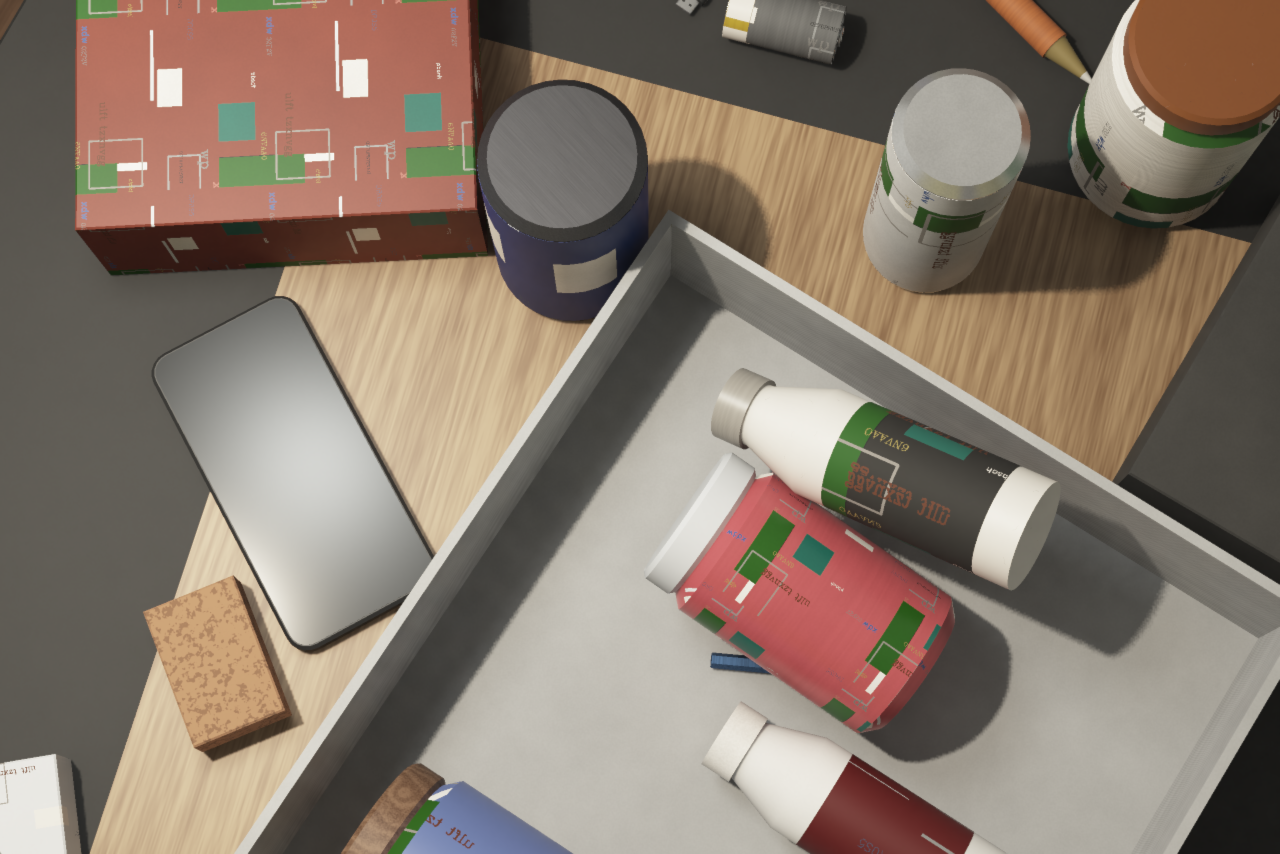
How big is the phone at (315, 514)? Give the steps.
Physical span ≈ 14.5 cm
Endpoints: (214, 327), (372, 620)
Span in the image = sqrt((372 - 214)^2 + (620 - 327)^2) = 333 px
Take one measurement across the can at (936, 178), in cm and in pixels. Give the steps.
Physical span ≈ 5.1 cm
Endpoints: (880, 162), (1007, 198)
Span in the image = sqrt((1007 - 880)^2 + (198 - 162)^2) = 132 px
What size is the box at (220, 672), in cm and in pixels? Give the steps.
Physical span ≈ 6.3 cm
Endpoints: (189, 593), (244, 734)
Span in the image = sqrt((244 - 189)^2 + (734 - 593)^2) = 151 px
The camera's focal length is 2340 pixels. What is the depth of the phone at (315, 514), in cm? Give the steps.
Depth = focal length * physical span / span in the image = 2340 * 14.5 / 333 = 101.9 cm
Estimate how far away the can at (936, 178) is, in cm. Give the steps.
Depth = focal length * physical span / span in the image = 2340 * 5.1 / 132 = 90.4 cm
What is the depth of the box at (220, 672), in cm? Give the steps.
Depth = focal length * physical span / span in the image = 2340 * 6.3 / 151 = 97.6 cm
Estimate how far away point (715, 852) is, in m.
0.957
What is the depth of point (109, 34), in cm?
97.2
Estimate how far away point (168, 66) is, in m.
0.969
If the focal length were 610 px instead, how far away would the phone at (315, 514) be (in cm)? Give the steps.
Depth = focal length * physical span / span in the image = 610 * 14.5 / 333 = 26.6 cm
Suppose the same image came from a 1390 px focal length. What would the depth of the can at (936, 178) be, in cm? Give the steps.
Depth = focal length * physical span / span in the image = 1390 * 5.1 / 132 = 53.7 cm
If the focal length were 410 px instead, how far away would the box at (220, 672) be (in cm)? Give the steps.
Depth = focal length * physical span / span in the image = 410 * 6.3 / 151 = 17.1 cm
